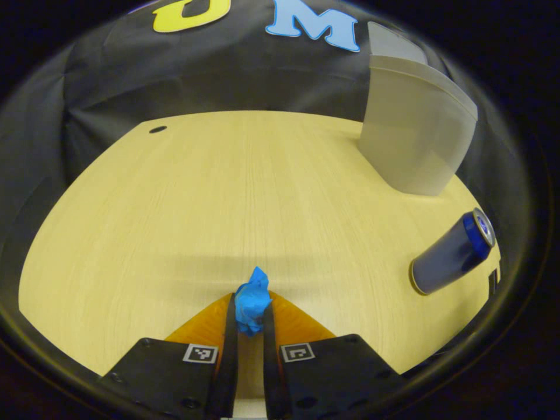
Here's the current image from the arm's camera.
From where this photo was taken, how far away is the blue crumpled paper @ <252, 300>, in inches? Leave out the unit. 4.5
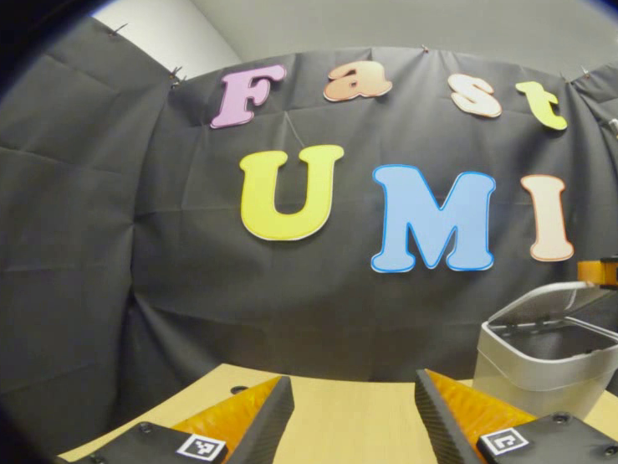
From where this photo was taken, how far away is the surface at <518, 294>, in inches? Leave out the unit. 22.2
